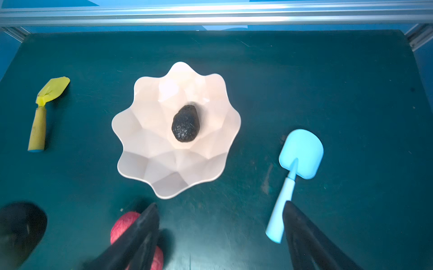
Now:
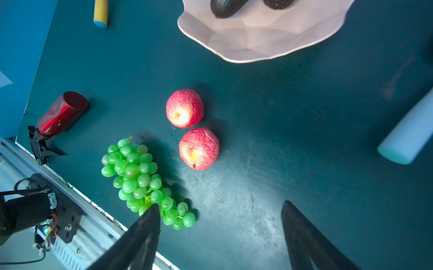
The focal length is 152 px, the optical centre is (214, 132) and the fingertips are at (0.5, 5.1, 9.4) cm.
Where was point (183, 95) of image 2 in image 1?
[125, 225]
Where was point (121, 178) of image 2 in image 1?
out of view
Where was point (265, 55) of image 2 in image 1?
[186, 184]
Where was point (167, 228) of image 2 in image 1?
out of view
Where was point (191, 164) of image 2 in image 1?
out of view
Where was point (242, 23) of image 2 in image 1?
[171, 146]
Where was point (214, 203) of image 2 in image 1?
out of view
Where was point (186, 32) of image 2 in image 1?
[124, 175]
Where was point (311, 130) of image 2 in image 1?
[229, 224]
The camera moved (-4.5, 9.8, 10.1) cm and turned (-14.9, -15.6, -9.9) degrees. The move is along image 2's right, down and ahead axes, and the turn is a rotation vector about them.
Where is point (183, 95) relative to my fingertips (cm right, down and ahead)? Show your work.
Match in image 1: (125, 225)
Lens distortion: small, but non-square pixels can throw off triangulation
Depth by eye ≈ 22.2 cm
Right of the camera ≈ -4.6 cm
Down from the camera ≈ -5.0 cm
From the fingertips = (right, down, depth) − fingertips = (-4.6, -5.0, 22.2) − (0.5, 5.1, 9.4) = (-5.1, -10.1, 12.8) cm
Between the fingers? no
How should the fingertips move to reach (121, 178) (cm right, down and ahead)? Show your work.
Match in image 1: out of view, so can't triangulate
Depth by eye ≈ 25.5 cm
Right of the camera ≈ -15.7 cm
Down from the camera ≈ 7.3 cm
From the fingertips = (right, down, depth) − fingertips = (-15.7, 7.3, 25.5) − (0.5, 5.1, 9.4) = (-16.2, 2.2, 16.1) cm
Between the fingers? no
